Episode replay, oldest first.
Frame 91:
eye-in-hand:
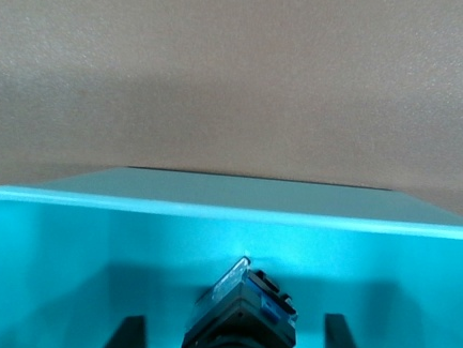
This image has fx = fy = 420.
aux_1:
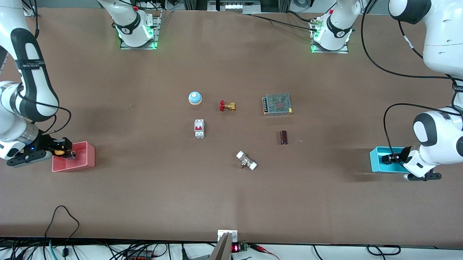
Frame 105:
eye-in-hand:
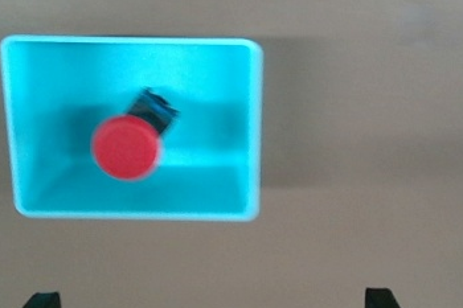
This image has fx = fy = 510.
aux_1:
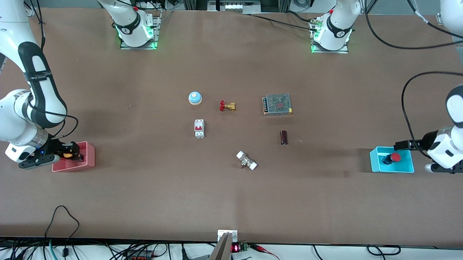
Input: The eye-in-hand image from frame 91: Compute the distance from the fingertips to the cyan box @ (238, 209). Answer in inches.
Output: 3.1 inches, roughly.
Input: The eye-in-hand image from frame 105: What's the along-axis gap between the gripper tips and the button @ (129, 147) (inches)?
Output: 4.9 inches more.
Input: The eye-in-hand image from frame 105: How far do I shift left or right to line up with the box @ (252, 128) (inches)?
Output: I'd say 0.5 inches to the right.
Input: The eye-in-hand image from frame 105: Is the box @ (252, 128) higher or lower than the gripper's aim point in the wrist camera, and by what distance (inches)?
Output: You need 1.5 inches up.
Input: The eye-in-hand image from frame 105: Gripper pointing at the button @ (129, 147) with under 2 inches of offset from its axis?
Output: nope
